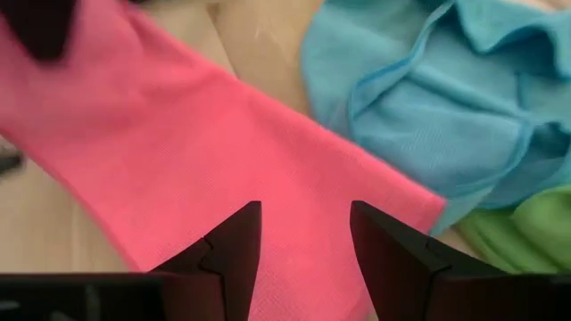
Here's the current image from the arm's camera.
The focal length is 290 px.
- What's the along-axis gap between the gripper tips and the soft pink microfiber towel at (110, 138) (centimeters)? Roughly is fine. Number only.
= 9
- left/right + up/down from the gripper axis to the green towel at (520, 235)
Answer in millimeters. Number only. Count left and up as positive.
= [-106, -27]
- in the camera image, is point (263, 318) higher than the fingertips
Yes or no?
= No.
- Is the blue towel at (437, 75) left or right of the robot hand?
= right
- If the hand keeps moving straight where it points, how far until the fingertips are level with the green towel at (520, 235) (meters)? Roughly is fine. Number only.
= 0.02
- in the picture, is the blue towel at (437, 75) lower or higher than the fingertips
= Higher.
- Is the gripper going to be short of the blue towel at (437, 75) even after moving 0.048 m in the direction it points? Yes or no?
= Yes.
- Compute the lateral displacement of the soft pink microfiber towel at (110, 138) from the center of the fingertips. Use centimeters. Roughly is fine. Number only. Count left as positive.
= 13
